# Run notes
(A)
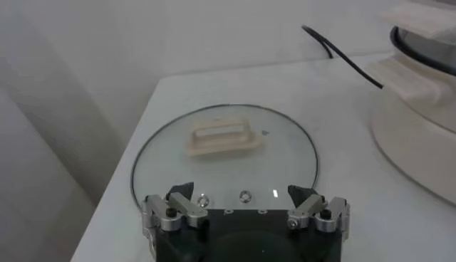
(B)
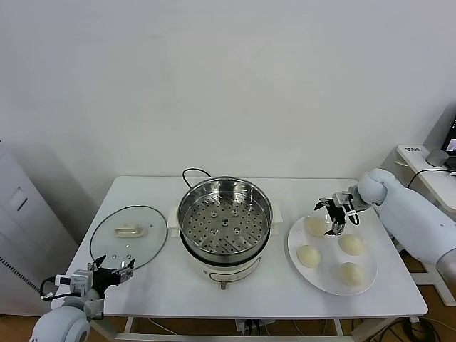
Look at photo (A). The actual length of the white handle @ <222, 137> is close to 0.095 m.
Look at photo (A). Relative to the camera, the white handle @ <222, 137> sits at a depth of 0.332 m.
